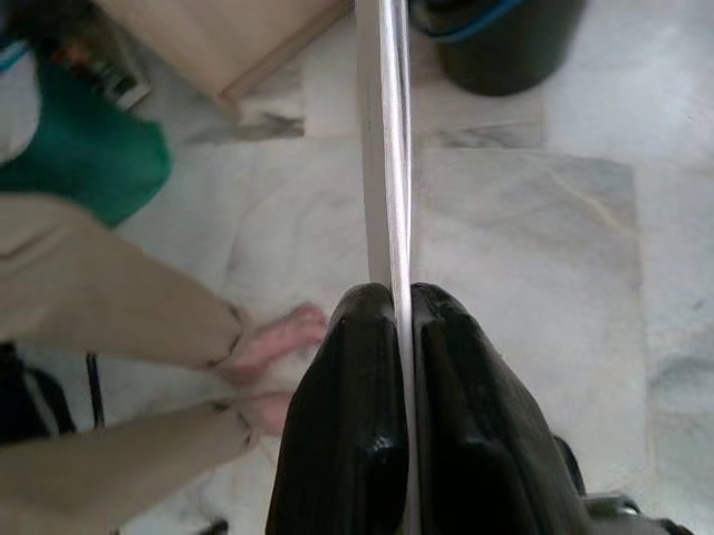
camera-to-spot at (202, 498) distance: 84 cm
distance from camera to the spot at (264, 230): 87 cm
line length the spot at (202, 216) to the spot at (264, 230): 14 cm
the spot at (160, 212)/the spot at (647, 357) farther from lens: the spot at (160, 212)
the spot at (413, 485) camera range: 7 cm
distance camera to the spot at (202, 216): 91 cm
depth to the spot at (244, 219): 88 cm
